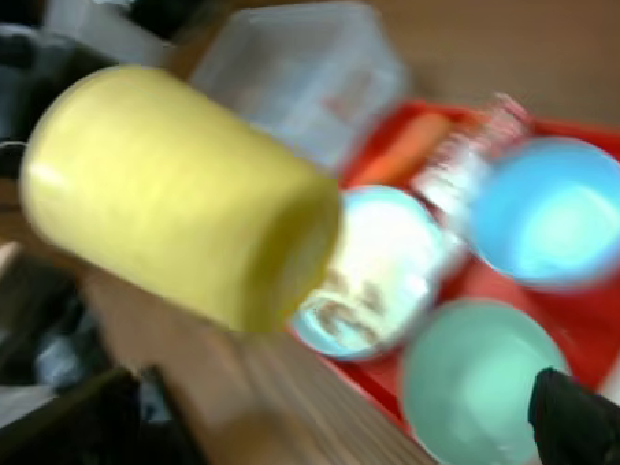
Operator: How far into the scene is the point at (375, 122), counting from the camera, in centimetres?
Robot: 54.7 cm.
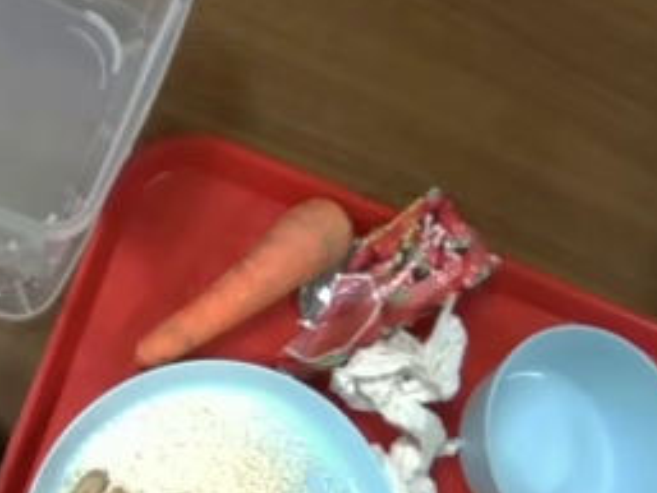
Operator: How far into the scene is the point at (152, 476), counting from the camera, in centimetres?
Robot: 37.7 cm.
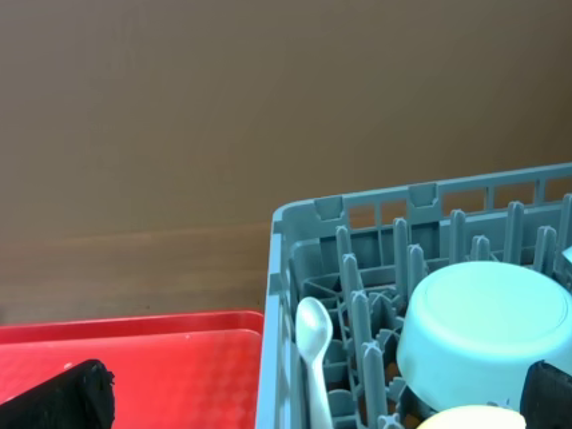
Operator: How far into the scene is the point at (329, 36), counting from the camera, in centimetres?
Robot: 54.5 cm.
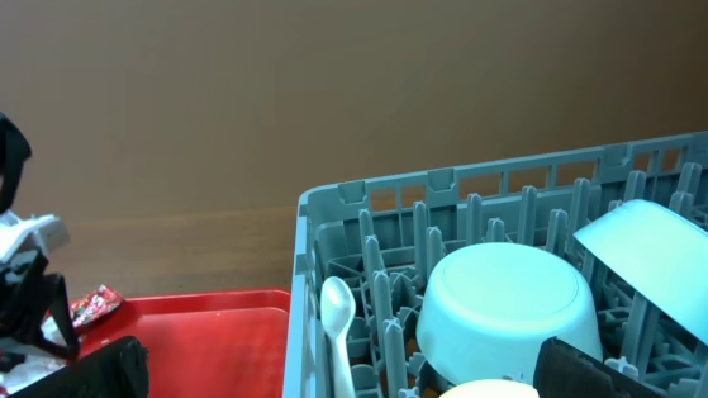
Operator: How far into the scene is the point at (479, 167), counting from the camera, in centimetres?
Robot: 43.3 cm.
